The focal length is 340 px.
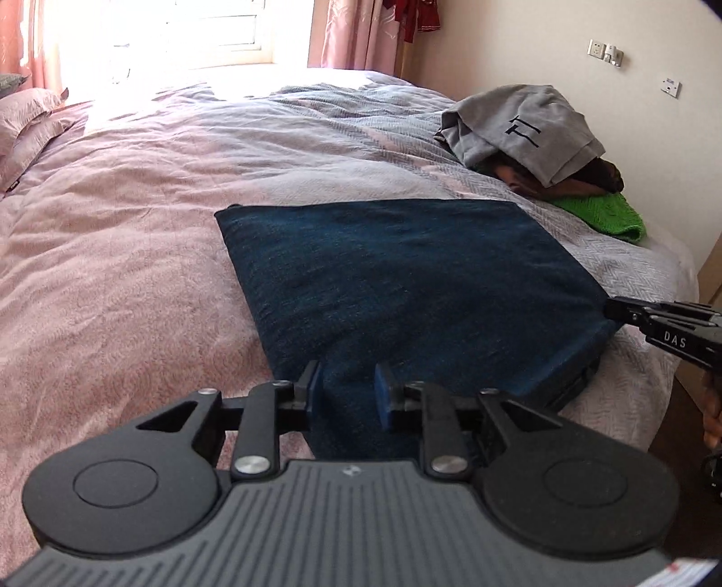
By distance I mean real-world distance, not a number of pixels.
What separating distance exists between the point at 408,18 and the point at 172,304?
2.143 m

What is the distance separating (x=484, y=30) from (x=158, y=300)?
2.085 metres

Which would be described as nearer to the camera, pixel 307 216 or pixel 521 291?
pixel 521 291

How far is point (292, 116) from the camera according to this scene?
61.4 cm

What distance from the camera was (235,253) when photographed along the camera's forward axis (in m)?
0.251

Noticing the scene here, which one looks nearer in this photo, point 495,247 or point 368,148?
point 495,247

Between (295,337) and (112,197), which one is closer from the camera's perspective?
(295,337)

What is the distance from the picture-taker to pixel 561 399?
0.187 meters

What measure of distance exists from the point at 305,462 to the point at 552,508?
50 millimetres

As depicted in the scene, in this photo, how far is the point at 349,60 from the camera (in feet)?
5.396

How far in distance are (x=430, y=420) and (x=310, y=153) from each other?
49.4 centimetres

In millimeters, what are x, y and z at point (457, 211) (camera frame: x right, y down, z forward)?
(97, -72, 297)

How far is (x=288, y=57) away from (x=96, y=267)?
7.383 feet

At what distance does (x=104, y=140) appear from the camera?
52.0 cm

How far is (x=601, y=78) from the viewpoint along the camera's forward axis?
1.010 meters

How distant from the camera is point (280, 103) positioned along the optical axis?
739 mm

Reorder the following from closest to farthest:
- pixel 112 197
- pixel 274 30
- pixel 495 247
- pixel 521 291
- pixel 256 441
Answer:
pixel 256 441 → pixel 521 291 → pixel 495 247 → pixel 112 197 → pixel 274 30

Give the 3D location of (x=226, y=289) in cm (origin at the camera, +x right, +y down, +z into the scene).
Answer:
(-9.7, 0.0, 24.6)

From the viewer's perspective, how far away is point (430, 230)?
10.65 inches

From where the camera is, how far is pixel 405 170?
1.501ft

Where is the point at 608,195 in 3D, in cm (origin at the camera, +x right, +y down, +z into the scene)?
(47.1, -17.3, 47.4)

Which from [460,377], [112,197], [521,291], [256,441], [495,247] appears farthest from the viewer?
[112,197]

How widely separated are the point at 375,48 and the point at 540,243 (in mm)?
1966
